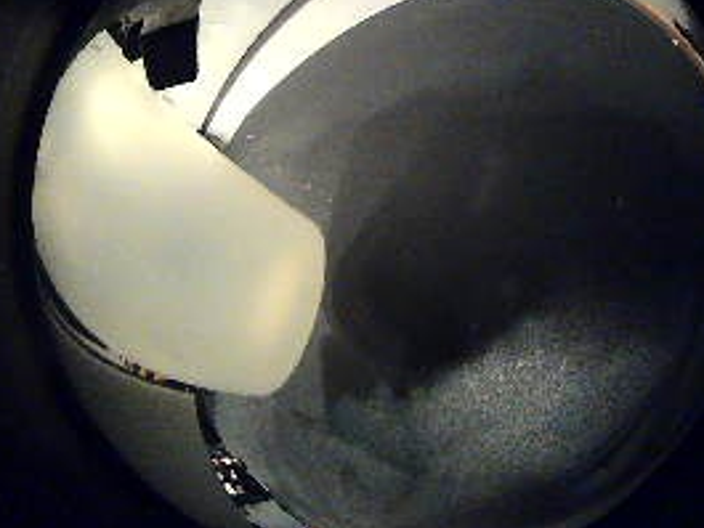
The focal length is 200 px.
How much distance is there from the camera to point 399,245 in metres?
0.098

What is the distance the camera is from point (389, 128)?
0.376 feet

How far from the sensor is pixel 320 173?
6.04 inches

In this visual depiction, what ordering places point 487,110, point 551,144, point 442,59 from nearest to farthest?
point 551,144
point 487,110
point 442,59

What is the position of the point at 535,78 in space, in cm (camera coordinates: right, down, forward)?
(10.7, -10.3, 5.1)

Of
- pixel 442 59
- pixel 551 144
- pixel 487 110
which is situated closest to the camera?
pixel 551 144

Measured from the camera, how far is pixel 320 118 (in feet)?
0.601

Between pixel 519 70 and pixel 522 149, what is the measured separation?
70 mm

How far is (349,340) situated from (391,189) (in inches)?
3.42

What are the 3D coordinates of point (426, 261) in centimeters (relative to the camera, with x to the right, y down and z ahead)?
(3.3, 0.0, 8.8)

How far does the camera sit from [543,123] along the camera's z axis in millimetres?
53

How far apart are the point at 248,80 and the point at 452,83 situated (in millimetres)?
792

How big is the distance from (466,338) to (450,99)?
5.31 inches

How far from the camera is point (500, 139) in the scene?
0.068m

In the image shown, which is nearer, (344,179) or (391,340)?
(391,340)

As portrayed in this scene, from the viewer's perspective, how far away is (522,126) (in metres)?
0.061

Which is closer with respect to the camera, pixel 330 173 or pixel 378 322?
pixel 378 322

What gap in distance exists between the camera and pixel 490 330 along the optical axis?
6.8 centimetres

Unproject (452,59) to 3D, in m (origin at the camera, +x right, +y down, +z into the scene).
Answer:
(0.074, -0.153, 0.087)

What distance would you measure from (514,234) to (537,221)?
0.012 metres

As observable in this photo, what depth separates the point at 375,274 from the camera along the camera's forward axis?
0.104m
